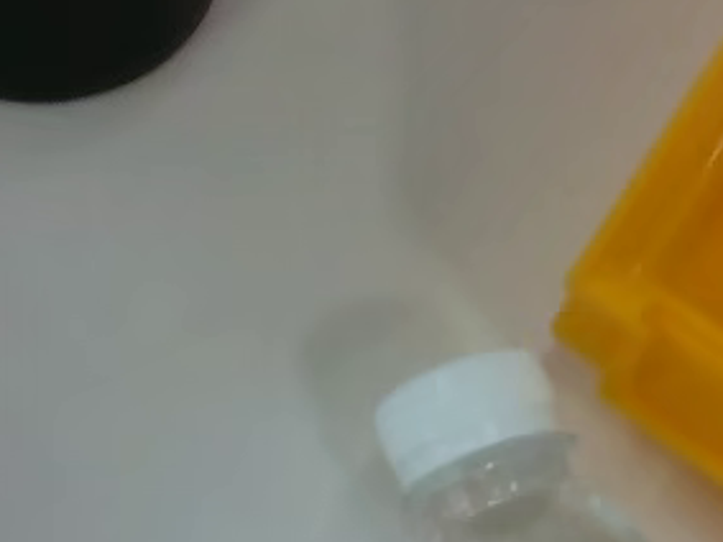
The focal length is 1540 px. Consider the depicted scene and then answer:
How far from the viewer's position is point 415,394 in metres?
0.271

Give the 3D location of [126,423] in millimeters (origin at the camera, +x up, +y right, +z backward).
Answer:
(-29, -46, -300)

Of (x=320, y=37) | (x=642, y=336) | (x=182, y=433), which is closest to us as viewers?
(x=642, y=336)

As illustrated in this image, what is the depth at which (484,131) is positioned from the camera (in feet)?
1.102

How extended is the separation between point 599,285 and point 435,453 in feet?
0.138

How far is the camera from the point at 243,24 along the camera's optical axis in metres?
0.338

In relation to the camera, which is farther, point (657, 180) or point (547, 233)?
point (547, 233)

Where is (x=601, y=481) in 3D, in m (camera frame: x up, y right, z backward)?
(-0.042, 0.048, -0.307)

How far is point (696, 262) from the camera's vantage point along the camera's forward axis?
1.070 ft

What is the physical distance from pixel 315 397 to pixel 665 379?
0.253 feet

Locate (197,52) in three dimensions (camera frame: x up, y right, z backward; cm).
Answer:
(4.6, -3.4, -33.4)

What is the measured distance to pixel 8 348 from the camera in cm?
30.3

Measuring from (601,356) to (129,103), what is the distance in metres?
0.119

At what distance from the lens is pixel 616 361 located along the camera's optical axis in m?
0.261

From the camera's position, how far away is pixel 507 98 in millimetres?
340

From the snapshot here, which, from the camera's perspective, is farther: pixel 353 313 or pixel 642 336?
pixel 353 313

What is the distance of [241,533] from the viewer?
29.4 cm

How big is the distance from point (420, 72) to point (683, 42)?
61 millimetres

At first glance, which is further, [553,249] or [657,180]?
[553,249]

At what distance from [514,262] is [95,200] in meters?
0.087

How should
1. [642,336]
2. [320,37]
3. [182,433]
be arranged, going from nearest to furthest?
[642,336] → [182,433] → [320,37]

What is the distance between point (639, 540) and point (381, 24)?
0.130m

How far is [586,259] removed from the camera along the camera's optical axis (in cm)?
24.9
